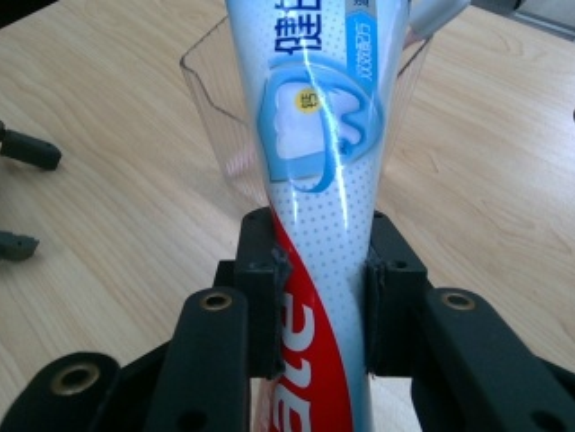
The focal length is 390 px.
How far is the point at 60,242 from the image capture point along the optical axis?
28.1cm

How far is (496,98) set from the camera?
0.34 metres

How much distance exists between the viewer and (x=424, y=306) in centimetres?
7.3

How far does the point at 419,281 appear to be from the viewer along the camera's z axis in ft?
0.25

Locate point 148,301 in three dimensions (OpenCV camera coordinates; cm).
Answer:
(-9.1, 5.6, 25.3)

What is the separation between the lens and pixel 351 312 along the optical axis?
0.08 m

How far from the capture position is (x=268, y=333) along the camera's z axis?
77 mm

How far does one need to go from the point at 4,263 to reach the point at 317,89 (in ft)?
0.95

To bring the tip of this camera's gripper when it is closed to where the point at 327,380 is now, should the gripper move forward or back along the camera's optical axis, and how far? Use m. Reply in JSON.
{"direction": "back", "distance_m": 0.033}

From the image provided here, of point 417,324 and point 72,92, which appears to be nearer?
point 417,324

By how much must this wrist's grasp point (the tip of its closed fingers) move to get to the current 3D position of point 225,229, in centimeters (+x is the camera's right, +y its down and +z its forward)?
(-5.0, 0.3, 16.6)

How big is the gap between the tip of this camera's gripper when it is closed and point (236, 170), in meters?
0.17

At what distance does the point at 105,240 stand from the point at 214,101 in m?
0.13

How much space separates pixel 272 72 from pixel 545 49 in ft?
1.30

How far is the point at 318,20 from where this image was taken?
0.268 feet

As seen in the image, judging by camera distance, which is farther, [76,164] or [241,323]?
[76,164]

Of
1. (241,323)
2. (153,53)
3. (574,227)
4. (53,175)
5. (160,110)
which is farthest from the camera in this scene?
(153,53)

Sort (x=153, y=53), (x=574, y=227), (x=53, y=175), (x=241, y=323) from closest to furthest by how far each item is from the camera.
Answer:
(x=241, y=323) < (x=574, y=227) < (x=53, y=175) < (x=153, y=53)

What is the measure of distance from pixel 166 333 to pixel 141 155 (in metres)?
0.15

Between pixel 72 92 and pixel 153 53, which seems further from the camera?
pixel 153 53

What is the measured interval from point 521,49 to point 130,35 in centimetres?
39.5

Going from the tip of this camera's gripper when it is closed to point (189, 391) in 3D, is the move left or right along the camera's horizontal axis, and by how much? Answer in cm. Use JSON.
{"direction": "left", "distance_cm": 1.9}

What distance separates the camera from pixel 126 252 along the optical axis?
0.895ft

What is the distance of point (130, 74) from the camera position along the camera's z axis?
0.38 metres

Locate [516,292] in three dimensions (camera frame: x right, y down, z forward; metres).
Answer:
(0.141, 0.047, 0.244)

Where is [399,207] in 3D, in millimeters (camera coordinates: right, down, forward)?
(80, -6, 281)

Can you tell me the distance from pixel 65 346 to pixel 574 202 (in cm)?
35.3
